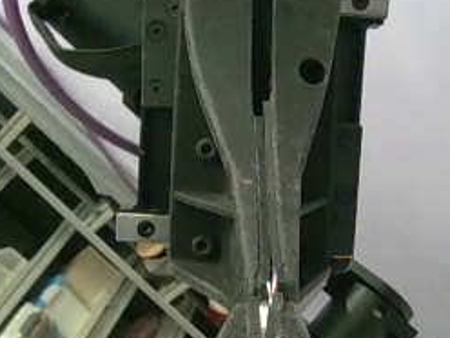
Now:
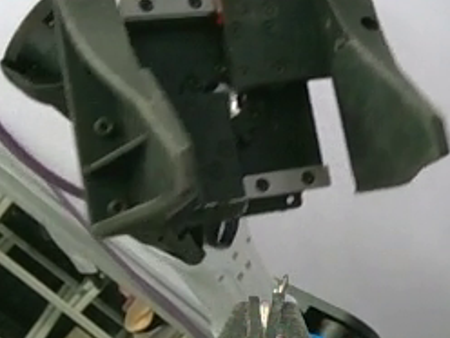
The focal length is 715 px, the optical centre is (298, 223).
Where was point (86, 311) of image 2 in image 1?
[100, 231]
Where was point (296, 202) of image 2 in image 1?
moved
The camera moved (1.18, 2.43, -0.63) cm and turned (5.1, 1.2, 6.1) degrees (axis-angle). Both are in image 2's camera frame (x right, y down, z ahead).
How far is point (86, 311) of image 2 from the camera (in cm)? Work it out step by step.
Match in image 1: (100, 231)
Lens distortion: small
Without the rotation = (100, 231) rotated by (-5.1, -1.2, -6.1) degrees = (88, 317)
Parallax in y = 317 - 311 = 6 px, too small to triangulate
Depth by eye ≈ 272.1 cm
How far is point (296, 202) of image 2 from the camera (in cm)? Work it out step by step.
Match in image 1: it moved, so can't triangulate
Depth by eye ≈ 30.6 cm
